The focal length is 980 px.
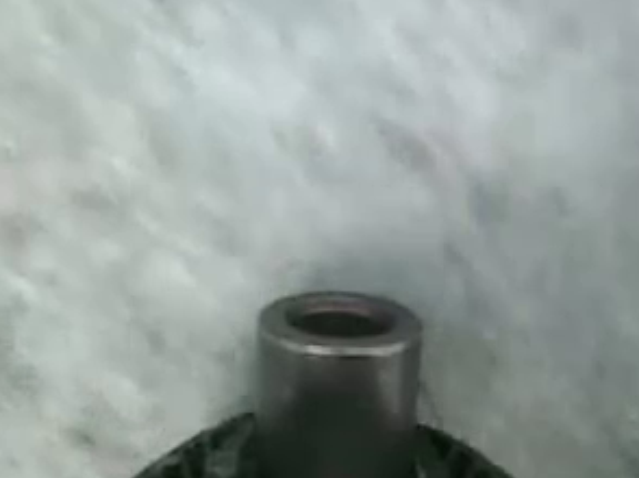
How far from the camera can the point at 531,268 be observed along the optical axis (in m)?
0.137

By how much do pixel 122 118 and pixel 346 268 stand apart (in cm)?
3.6

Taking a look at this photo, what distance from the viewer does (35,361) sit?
0.452 ft

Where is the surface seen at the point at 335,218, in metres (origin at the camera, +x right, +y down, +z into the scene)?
(0.002, -0.003, 0.136)

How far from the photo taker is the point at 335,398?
106 mm

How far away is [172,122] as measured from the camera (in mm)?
134

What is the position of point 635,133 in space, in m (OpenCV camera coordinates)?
(0.043, -0.014, 0.134)

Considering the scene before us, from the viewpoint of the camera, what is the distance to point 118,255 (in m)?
0.136

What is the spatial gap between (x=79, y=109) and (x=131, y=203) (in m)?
0.014

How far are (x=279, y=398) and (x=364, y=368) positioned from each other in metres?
0.011

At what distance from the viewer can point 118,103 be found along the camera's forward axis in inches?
5.25

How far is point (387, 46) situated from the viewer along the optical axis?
13.2 cm

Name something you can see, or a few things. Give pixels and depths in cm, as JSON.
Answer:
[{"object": "short dark metal sleeve", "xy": [335, 424], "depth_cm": 10.7}]

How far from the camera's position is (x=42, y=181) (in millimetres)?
135

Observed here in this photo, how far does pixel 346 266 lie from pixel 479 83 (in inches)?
1.21
